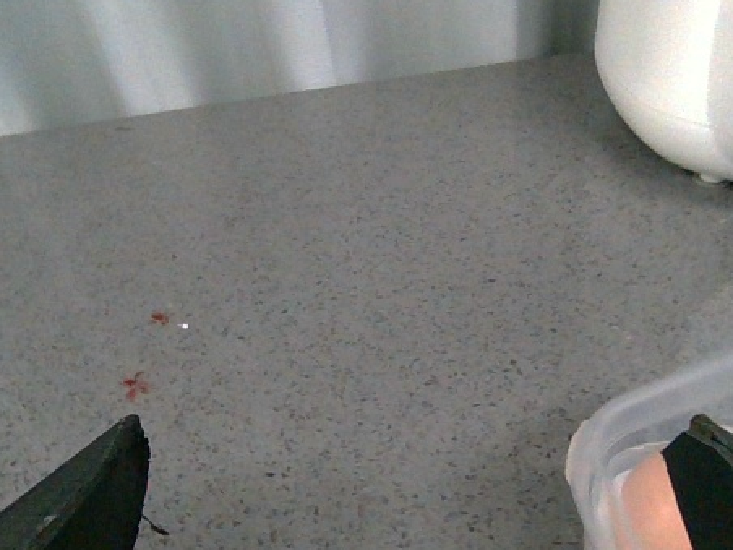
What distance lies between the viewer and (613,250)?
1.058 feet

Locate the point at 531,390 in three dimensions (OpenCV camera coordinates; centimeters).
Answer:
(6.4, 4.5, 25.4)

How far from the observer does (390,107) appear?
1.710ft

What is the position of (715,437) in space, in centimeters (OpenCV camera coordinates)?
(5.0, 2.3, 9.2)

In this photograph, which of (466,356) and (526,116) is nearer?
(466,356)

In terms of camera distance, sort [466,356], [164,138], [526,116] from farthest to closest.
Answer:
1. [164,138]
2. [526,116]
3. [466,356]

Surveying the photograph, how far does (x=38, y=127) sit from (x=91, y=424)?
42.0 centimetres

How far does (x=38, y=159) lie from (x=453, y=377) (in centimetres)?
43.6

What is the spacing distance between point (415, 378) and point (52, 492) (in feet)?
0.657

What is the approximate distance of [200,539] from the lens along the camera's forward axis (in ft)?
0.712

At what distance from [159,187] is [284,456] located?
0.278 metres

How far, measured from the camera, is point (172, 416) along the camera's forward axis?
268 millimetres

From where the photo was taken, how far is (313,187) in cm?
42.4

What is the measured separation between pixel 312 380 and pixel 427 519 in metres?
0.085

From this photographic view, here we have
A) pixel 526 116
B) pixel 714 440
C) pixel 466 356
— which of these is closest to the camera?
pixel 714 440

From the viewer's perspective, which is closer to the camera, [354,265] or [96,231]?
[354,265]

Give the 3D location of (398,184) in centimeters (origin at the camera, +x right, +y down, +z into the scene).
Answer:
(2.0, -5.7, 41.1)

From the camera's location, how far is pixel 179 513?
0.227 metres

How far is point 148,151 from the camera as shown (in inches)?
20.39

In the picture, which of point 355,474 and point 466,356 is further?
point 466,356

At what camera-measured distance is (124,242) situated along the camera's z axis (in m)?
0.397

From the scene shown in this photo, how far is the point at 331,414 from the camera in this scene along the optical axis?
10.12 inches

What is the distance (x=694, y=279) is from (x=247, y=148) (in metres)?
0.325
